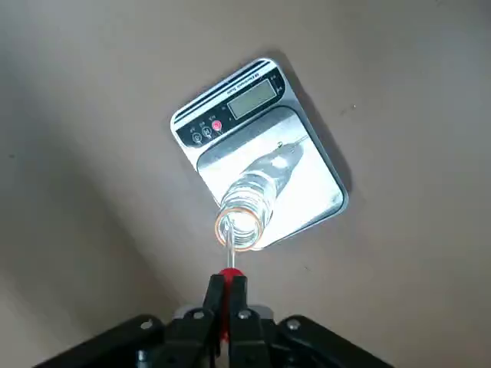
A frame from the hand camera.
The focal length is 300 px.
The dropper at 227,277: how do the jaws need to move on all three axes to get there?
0.1 cm left; 1.1 cm up; 1.0 cm back
